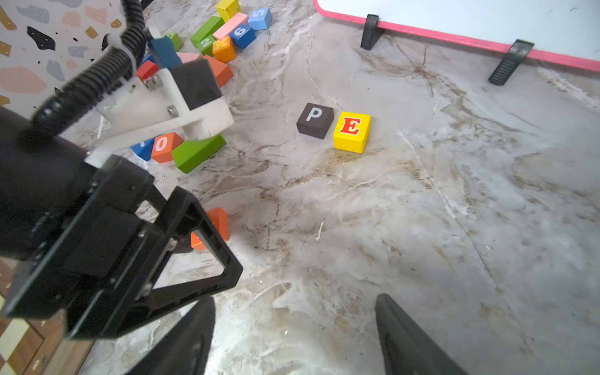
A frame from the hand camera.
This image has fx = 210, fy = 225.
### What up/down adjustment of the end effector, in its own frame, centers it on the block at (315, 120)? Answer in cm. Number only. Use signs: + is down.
-4.8

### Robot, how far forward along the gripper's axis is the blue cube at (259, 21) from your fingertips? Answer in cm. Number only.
33.9

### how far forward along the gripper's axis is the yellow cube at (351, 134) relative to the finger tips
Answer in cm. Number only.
13.0

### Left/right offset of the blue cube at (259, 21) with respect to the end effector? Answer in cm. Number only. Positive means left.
6.0

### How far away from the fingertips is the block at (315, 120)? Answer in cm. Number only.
16.7

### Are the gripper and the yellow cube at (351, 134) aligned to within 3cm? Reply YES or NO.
NO

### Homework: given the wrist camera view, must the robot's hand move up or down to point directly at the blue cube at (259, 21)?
up

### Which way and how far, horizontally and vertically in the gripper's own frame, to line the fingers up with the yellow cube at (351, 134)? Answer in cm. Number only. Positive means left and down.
(-4.9, -4.1)

